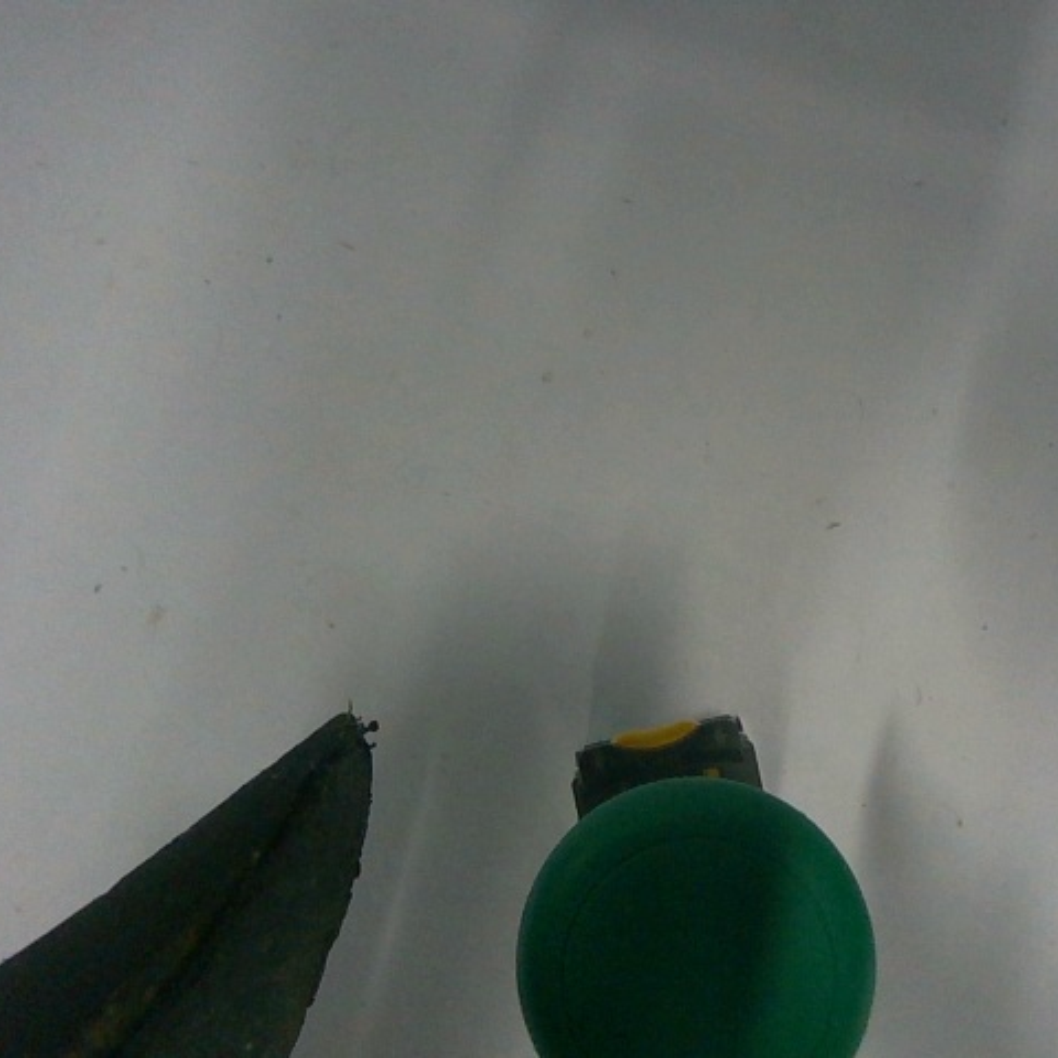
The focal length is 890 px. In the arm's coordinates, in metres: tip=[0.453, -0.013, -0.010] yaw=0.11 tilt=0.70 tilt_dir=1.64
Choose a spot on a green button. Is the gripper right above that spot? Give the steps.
Green button: at (695, 929)
Going straight down, the gripper lands at: (693, 729)
Gap right in the image ≈ -0.005 m
Gap up in the image ≈ -0.017 m
Image right, in the arm's axes = (cos(yaw), sin(yaw)) = (cos(0.11), sin(0.11)) = (0.994, 0.110)
Image up, in the arm's axes = (-sin(yaw), cos(yaw)) = (-0.110, 0.994)
Move = gap right × image right + gap up × image up = -0.005 × (0.994, 0.110) + (-0.017) × (-0.110, 0.994) = (-0.003, -0.017) m
Goal = tip + move = (0.453, -0.013) + (-0.003, -0.017) = (0.450, -0.030) m
Distance to move = √((-0.003)² + (-0.017)²) = 0.017 m
Lined up (within 0.02 m)? 0.017 < 0.02, so yes
